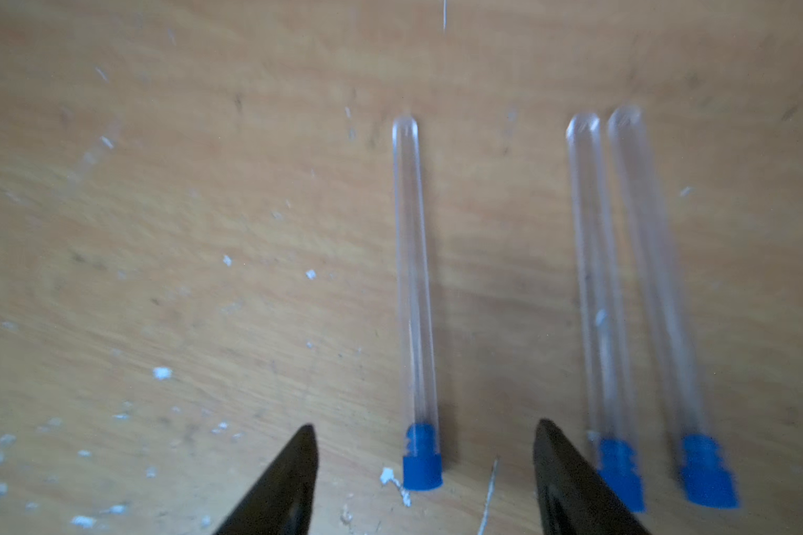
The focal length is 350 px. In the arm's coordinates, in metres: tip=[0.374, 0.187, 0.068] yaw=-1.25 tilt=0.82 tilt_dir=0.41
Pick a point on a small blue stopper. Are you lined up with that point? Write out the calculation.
Small blue stopper: at (424, 462)
Spot straight below the gripper: (433, 417)
Error right in the picture ≈ -0.004 m
Error up in the picture ≈ -0.015 m
Picture right, in the arm's axes = (cos(yaw), sin(yaw)) = (cos(-1.25), sin(-1.25)) = (0.315, -0.949)
Picture up, in the arm's axes = (-sin(yaw), cos(yaw)) = (0.949, 0.315)
Move = error right * picture right + error up * picture up = -0.004 * (0.315, -0.949) + (-0.015) * (0.949, 0.315) = (-0.015, -0.001) m
New position = tip + move = (0.374, 0.187) + (-0.015, -0.001) = (0.359, 0.186) m
Length of the move = sqrt((-0.015)^2 + (-0.001)^2) = 0.015 m
Lined up (within 0.02 m)? 0.015 < 0.02, so yes
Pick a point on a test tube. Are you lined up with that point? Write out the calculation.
Test tube: at (707, 480)
Spot straight below the gripper: (433, 417)
Error right in the picture ≈ 0.099 m
Error up in the picture ≈ -0.017 m
Picture right, in the arm's axes = (cos(yaw), sin(yaw)) = (cos(-1.25), sin(-1.25)) = (0.315, -0.949)
Picture up, in the arm's axes = (-sin(yaw), cos(yaw)) = (0.949, 0.315)
Move = error right * picture right + error up * picture up = 0.099 * (0.315, -0.949) + (-0.017) * (0.949, 0.315) = (0.015, -0.099) m
New position = tip + move = (0.374, 0.187) + (0.015, -0.099) = (0.389, 0.088) m
Length of the move = sqrt(0.015^2 + (-0.099)^2) = 0.100 m
Lined up (within 0.02 m)? 0.100 >= 0.02, so no
